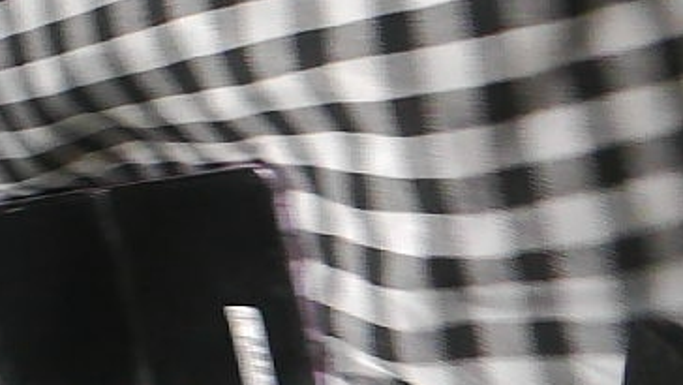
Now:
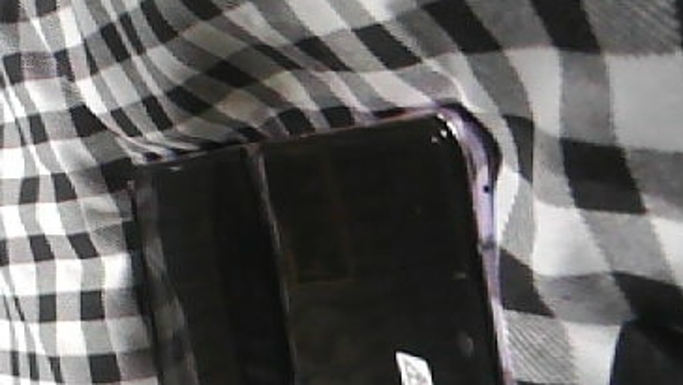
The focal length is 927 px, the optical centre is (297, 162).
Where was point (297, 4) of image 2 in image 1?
[162, 109]
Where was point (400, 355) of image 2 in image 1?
[227, 308]
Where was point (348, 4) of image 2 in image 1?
[201, 111]
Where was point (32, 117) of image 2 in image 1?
out of view
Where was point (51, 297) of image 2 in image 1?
out of view
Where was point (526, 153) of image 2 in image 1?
[307, 186]
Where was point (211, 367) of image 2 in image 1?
[60, 350]
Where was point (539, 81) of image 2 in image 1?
[317, 152]
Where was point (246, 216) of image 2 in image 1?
[98, 238]
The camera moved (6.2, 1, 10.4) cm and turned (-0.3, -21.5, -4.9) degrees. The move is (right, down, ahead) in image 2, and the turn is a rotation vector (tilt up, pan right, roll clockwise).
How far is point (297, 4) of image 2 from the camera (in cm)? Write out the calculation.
In image 1: (162, 109)
Lens distortion: small
With the camera's turn undone = (162, 109) rotated by (0.3, 21.5, 4.9) degrees = (520, 107)
Disparity in x = 520 - 297 = 223 px
Pixels from centre = 520 - 297 = 223 px
Depth = (focal length * move right - pixels from centre * move ahead) / disparity = (927 * 6.2 - 223 * 10.4) / 223 = (5747.4 - 2319.2) / 223 = 3428.2 / 223 = 15.4 cm
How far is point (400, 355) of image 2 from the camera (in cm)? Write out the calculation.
In image 1: (227, 308)
Lens distortion: small
With the camera's turn undone = (227, 308) rotated by (0.3, 21.5, 4.9) degrees = (570, 318)
Disparity in x = 570 - 400 = 170 px
Pixels from centre = 570 - 297 = 273 px
Depth = (focal length * move right - pixels from centre * move ahead) / disparity = (927 * 6.2 - 273 * 10.4) / 170 = (5747.4 - 2839.2) / 170 = 2908.2 / 170 = 17.1 cm
